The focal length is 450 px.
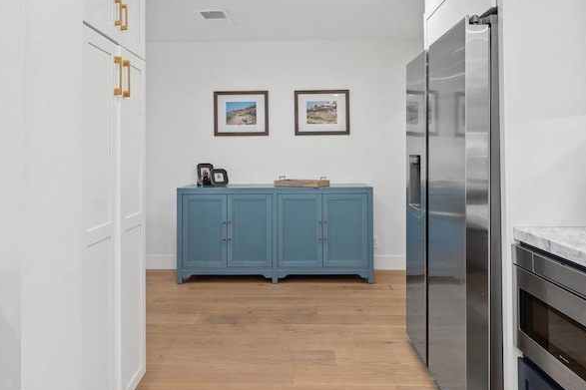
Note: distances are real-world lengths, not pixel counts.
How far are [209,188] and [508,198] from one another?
3177mm

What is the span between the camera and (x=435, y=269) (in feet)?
6.92

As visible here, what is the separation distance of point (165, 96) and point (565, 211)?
4133 millimetres

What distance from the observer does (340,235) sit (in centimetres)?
430

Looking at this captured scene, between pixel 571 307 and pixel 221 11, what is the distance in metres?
3.50

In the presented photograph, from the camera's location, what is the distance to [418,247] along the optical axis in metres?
2.36

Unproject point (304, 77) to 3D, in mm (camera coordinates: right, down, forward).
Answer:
(126, -1247, 4776)

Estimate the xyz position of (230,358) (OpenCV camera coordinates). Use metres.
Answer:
(-0.36, 0.94, 2.56)

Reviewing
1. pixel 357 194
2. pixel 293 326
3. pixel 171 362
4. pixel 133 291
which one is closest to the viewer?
pixel 133 291

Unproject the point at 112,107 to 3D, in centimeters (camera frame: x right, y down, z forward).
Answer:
(-71, -34, 175)

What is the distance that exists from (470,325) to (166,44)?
4239mm

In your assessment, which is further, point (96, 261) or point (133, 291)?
point (133, 291)

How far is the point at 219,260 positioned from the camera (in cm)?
433

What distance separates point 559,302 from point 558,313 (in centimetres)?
4

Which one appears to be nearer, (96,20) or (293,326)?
(96,20)

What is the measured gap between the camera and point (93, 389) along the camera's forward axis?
1.60 m

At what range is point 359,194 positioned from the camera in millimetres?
4279

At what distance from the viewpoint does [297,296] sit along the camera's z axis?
385cm

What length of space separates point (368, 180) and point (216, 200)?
5.28ft

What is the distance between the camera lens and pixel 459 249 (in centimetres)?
181

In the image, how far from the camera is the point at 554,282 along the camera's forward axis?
131 centimetres

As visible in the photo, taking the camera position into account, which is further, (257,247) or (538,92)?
(257,247)

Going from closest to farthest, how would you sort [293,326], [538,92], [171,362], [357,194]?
[538,92], [171,362], [293,326], [357,194]
